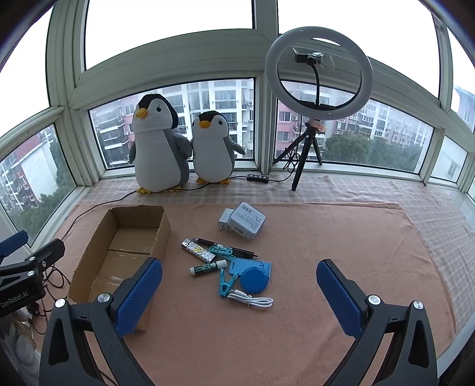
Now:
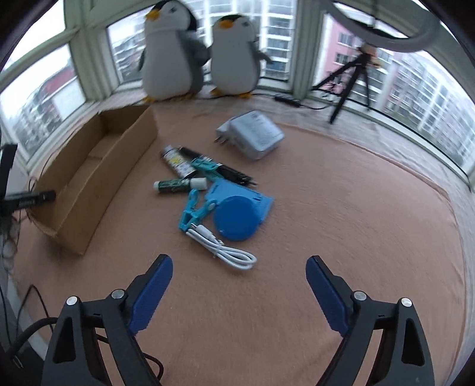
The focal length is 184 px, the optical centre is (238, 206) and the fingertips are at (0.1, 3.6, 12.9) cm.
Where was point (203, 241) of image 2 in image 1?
[240, 298]
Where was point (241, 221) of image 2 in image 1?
[258, 281]
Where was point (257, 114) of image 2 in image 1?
[246, 205]
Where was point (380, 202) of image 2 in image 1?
[341, 241]
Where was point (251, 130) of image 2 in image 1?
[245, 219]
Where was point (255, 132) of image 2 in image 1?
[248, 220]
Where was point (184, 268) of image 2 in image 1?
[232, 318]
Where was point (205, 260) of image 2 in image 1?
[243, 309]
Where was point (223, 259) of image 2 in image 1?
[255, 305]
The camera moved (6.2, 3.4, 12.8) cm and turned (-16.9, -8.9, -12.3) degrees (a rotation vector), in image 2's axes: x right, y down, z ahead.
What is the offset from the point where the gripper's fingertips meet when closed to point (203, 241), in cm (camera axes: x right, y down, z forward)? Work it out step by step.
Same point in image 1: (240, 298)
Lens distortion: small
Without the rotation = (240, 298) rotated by (16.9, 8.9, 12.3) degrees = (255, 239)
Parallax in x = 255 − 203 = 52 px
Pixels from centre = 255 − 238 = 17 px
Depth = (focal length × move right − pixels from centre × move ahead) ÷ parallax = (184 × 6.2 − 17 × 12.8) ÷ 52 = (1140.8 − 217.6) ÷ 52 = 923.2 ÷ 52 = 17.8 cm
Right of the camera = (x − centre x) × depth ÷ focal length = (203 − 238) × 17.8 ÷ 184 = -3.4 cm
Down from the camera = (y − centre y) × depth ÷ focal length = (241 − 206) × 17.8 ÷ 184 = 3.4 cm
Offset = (right, down, depth) − fingertips = (-3.4, 3.4, 17.8) − (0.1, 3.6, 12.9) = (-3.5, -0.2, 4.9) cm
Between the fingers? no
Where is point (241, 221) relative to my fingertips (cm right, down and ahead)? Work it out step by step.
Same point in image 1: (258, 281)
Lens distortion: small
Without the rotation = (258, 281) rotated by (16.9, 8.9, 12.3) degrees = (275, 230)
Parallax in x = 275 − 241 = 34 px
Pixels from centre = 275 − 238 = 37 px
Depth = (focal length × move right − pixels from centre × move ahead) ÷ parallax = (184 × 6.2 − 37 × 12.8) ÷ 34 = (1140.8 − 473.6) ÷ 34 = 667.2 ÷ 34 = 19.6 cm
Right of the camera = (x − centre x) × depth ÷ focal length = (241 − 238) × 19.6 ÷ 184 = 0.3 cm
Down from the camera = (y − centre y) × depth ÷ focal length = (221 − 206) × 19.6 ÷ 184 = 1.6 cm
Offset = (right, down, depth) − fingertips = (0.3, 1.6, 19.6) − (0.1, 3.6, 12.9) = (0.2, -2.0, 6.7) cm
Between the fingers? no
